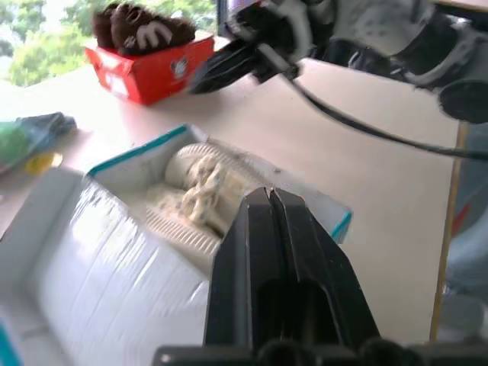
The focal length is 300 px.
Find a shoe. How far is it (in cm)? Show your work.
Position in the image: (141, 32)
Edge pixels: (111, 29), (195, 29)
Size in pixels = 195 - 111 = 84 px
Actual size ≈ 15.0 cm
Distance = focal length * actual size / size in pixels = 300 * 15.0 / 84 = 53.6 cm
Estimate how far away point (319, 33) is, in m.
0.27
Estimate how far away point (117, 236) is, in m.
0.24
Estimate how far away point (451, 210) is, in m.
0.38
